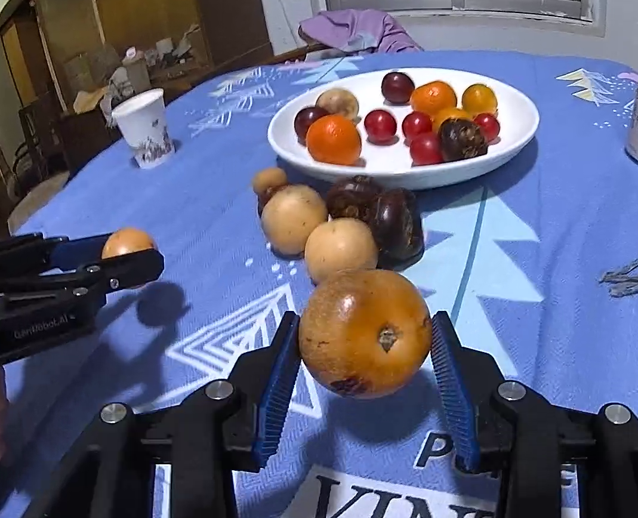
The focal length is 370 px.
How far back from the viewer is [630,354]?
5.24 inches

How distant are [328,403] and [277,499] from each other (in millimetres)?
53

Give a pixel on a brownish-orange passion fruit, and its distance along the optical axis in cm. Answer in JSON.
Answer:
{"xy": [366, 333], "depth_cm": 10.8}

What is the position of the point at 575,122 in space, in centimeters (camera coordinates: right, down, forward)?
(27.7, -14.6, 31.0)

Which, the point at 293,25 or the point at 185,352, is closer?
the point at 185,352

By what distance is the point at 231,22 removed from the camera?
116.7 cm

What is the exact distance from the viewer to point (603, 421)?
0.188ft

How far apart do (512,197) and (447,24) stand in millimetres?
1252

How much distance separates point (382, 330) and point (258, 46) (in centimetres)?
154.8

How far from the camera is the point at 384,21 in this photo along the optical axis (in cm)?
96.3

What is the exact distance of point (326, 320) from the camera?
11.0 cm

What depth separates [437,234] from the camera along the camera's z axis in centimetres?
23.5

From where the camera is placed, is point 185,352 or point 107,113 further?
point 107,113

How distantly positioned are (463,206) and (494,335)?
0.112 metres

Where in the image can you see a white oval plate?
(515, 135)

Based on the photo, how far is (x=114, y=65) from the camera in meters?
1.492

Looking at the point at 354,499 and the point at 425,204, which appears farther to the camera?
the point at 425,204

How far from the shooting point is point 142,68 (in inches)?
46.33

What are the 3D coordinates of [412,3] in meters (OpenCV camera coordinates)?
(0.351, -1.038, 1.199)
